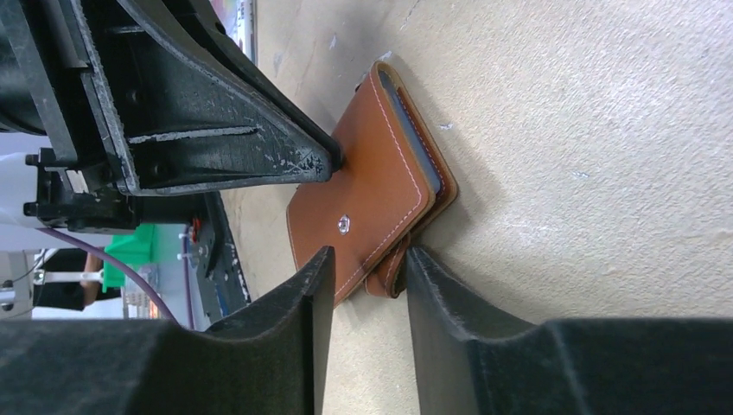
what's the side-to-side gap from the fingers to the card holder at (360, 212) 4mm to the left
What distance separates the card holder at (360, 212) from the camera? 159mm
